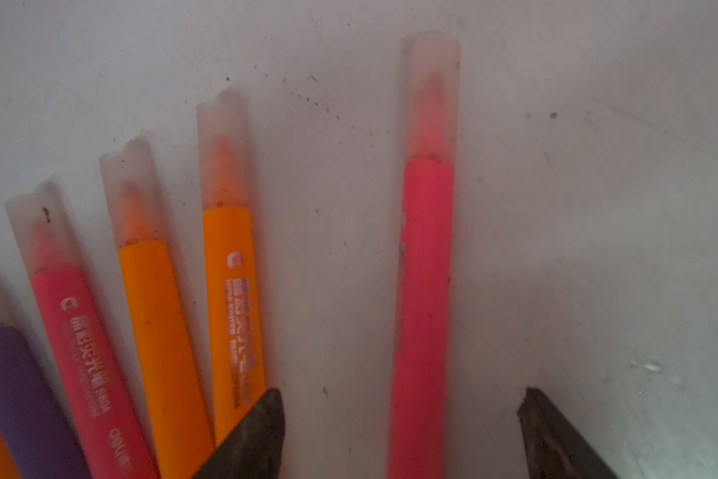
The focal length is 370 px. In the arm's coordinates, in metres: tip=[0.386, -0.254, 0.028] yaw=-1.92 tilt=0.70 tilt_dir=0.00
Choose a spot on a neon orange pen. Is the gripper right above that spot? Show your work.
Neon orange pen: at (235, 315)
Where the gripper would land: (406, 407)
Offset right in the picture ≈ -0.057 m
Offset up in the picture ≈ 0.022 m
Picture right, in the arm's axes = (cos(yaw), sin(yaw)) = (cos(-1.92), sin(-1.92)) = (-0.342, -0.940)
Picture up, in the arm's axes = (-sin(yaw), cos(yaw)) = (0.940, -0.342)
Move = offset right × picture right + offset up × picture up = -0.057 × (-0.342, -0.940) + 0.022 × (0.940, -0.342) = (0.040, 0.046) m
Target = tip + move = (0.386, -0.254) + (0.040, 0.046) = (0.426, -0.208) m
Distance to move = √(0.040² + 0.046²) = 0.061 m
Lined up (within 0.02 m)? 0.061 ≥ 0.02, so no
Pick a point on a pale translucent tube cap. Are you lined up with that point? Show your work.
Pale translucent tube cap: at (431, 93)
Where the gripper would land: (406, 407)
Offset right in the picture ≈ 0.009 m
Offset up in the picture ≈ 0.087 m
Picture right, in the arm's axes = (cos(yaw), sin(yaw)) = (cos(-1.92), sin(-1.92)) = (-0.342, -0.940)
Picture up, in the arm's axes = (-sin(yaw), cos(yaw)) = (0.940, -0.342)
Move = offset right × picture right + offset up × picture up = 0.009 × (-0.342, -0.940) + 0.087 × (0.940, -0.342) = (0.079, -0.038) m
Target = tip + move = (0.386, -0.254) + (0.079, -0.038) = (0.465, -0.292) m
Distance to move = √(0.079² + (-0.038)²) = 0.088 m
Lined up (within 0.02 m)? 0.088 ≥ 0.02, so no
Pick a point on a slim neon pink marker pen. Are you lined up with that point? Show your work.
Slim neon pink marker pen: at (421, 337)
Where the gripper would land: (406, 407)
Offset right in the picture ≈ 0.004 m
Offset up in the picture ≈ 0.018 m
Picture right, in the arm's axes = (cos(yaw), sin(yaw)) = (cos(-1.92), sin(-1.92)) = (-0.342, -0.940)
Picture up, in the arm's axes = (-sin(yaw), cos(yaw)) = (0.940, -0.342)
Move = offset right × picture right + offset up × picture up = 0.004 × (-0.342, -0.940) + 0.018 × (0.940, -0.342) = (0.016, -0.010) m
Target = tip + move = (0.386, -0.254) + (0.016, -0.010) = (0.402, -0.264) m
Distance to move = √(0.016² + (-0.010)²) = 0.019 m
Lined up (within 0.02 m)? 0.019 < 0.02, so yes
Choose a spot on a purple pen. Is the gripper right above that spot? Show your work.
Purple pen: at (28, 405)
Where the gripper would land: (406, 407)
Offset right in the picture ≈ -0.157 m
Offset up in the picture ≈ -0.013 m
Picture right, in the arm's axes = (cos(yaw), sin(yaw)) = (cos(-1.92), sin(-1.92)) = (-0.342, -0.940)
Picture up, in the arm's axes = (-sin(yaw), cos(yaw)) = (0.940, -0.342)
Move = offset right × picture right + offset up × picture up = -0.157 × (-0.342, -0.940) + (-0.013) × (0.940, -0.342) = (0.041, 0.152) m
Target = tip + move = (0.386, -0.254) + (0.041, 0.152) = (0.427, -0.102) m
Distance to move = √(0.041² + 0.152²) = 0.157 m
Lined up (within 0.02 m)? 0.157 ≥ 0.02, so no
